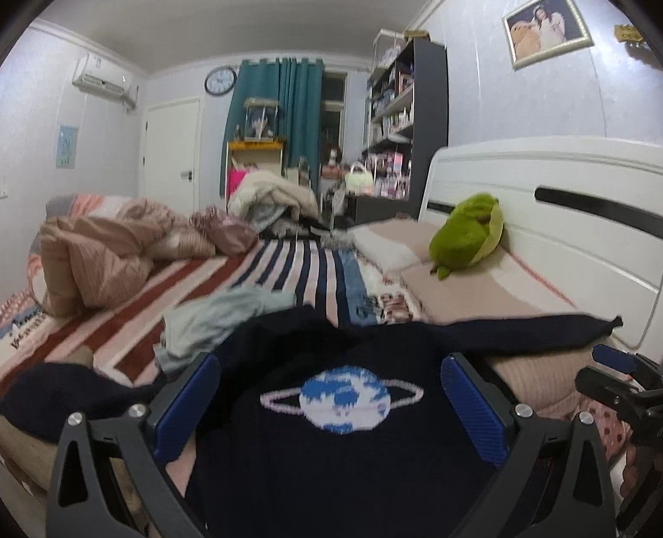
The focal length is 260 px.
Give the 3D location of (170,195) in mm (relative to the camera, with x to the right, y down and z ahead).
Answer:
(-2037, -958, 2808)

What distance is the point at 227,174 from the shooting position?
266.4 centimetres

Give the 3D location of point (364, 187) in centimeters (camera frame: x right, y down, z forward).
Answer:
(26.0, -64.6, 201.6)

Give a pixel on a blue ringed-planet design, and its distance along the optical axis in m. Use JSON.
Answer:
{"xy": [343, 398], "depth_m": 0.376}

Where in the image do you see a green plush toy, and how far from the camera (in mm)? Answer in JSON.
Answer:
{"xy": [470, 233], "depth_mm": 710}

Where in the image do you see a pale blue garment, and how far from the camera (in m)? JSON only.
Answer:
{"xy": [217, 319], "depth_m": 0.455}

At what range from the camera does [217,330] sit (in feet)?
1.430

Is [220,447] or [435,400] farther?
[435,400]

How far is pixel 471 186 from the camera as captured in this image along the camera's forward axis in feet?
3.508

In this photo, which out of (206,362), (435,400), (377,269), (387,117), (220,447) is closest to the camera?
(206,362)

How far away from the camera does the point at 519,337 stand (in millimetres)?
364

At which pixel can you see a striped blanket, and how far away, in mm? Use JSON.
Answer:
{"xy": [298, 267], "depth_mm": 1035}

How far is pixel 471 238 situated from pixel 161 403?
0.804 metres

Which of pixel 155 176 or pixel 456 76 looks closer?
pixel 456 76

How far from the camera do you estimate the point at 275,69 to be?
2443mm

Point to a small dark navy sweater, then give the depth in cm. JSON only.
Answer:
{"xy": [333, 469], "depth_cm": 25.2}

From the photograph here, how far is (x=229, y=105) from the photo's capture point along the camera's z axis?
258.3 cm

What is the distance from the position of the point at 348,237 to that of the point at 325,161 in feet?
6.527

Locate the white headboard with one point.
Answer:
(568, 212)

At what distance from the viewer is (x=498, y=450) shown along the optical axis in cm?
5.7

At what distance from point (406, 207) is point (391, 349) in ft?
4.155

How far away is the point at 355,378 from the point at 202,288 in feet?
1.891

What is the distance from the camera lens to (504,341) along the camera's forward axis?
1.205 ft
